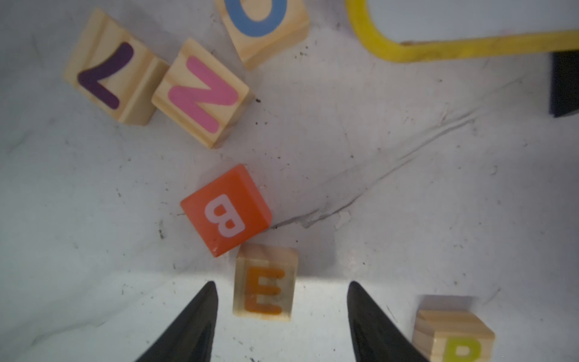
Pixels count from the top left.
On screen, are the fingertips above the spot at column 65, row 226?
no
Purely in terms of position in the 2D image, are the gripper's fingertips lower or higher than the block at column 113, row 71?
lower
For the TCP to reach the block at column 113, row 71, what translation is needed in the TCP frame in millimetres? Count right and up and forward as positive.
-68, 87, 28
